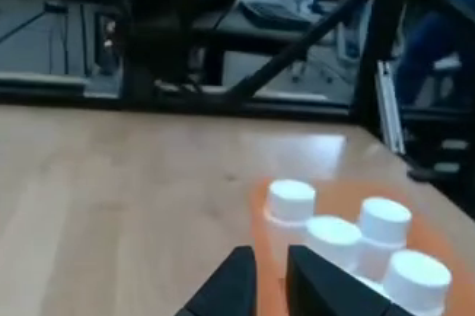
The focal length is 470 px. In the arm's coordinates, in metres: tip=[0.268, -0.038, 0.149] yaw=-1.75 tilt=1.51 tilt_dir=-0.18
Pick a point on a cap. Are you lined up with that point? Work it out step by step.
Cap: at (383, 214)
Where the gripper would land if it went straight down: below the image
Gap right in the image ≈ 0.113 m
Gap up in the image ≈ 0.205 m
Image right, in the arm's axes = (cos(yaw), sin(yaw)) = (cos(-1.75), sin(-1.75)) = (-0.178, -0.984)
Image up, in the arm's axes = (-sin(yaw), cos(yaw)) = (0.984, -0.178)
Move = gap right × image right + gap up × image up = 0.113 × (-0.178, -0.984) + 0.205 × (0.984, -0.178) = (0.182, -0.148) m
Target = tip + move = (0.268, -0.038) + (0.182, -0.148) = (0.450, -0.186) m
Length of the move = √(0.182² + (-0.148)²) = 0.235 m
Lined up (within 0.02 m)? 0.235 ≥ 0.02, so no
